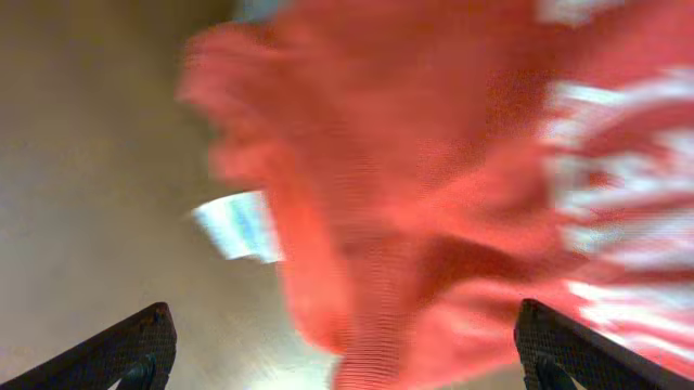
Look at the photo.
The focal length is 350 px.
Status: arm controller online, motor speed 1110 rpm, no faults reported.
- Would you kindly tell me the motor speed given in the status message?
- 1110 rpm
- What is the distance between the camera and the shirt at x=434, y=184 in cm?
- around 15.2 cm
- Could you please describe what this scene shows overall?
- A blurry, crumpled piece of fabric with pale printed markings lies on a plain surface, with a small whitish tag sticking out from its edge. Two dark gripper fingers are visible at the bottom left and bottom right corners.
- How far into the scene is pixel x=38, y=290, counting from the camera in cm?
- around 20.9 cm
- Give me the range from the camera to pixel x=149, y=373. (Unit: cm)
- around 8.3 cm
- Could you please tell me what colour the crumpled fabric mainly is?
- The fabric is mainly red.
- What's the camera's distance to pixel x=576, y=82 in cm?
- around 14.4 cm
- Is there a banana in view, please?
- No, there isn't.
